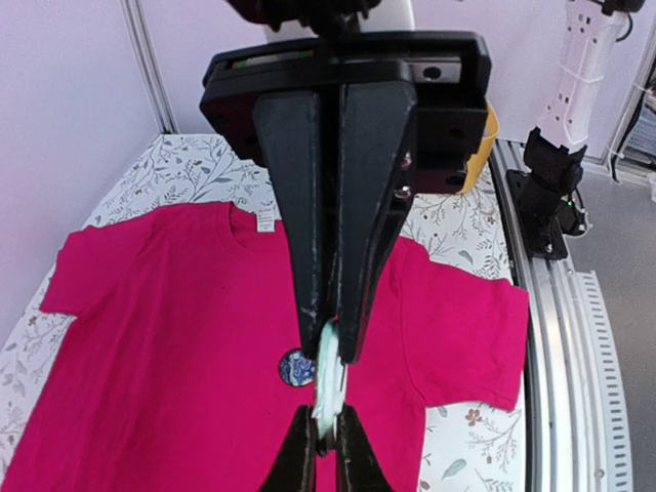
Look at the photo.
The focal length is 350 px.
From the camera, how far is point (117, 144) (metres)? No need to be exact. 0.62 m
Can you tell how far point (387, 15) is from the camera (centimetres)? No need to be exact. 10 cm
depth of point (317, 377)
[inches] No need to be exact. 3 in
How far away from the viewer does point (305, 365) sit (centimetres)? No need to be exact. 35 cm
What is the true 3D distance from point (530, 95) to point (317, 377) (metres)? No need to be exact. 0.71 m
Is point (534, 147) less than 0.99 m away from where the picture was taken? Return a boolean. True
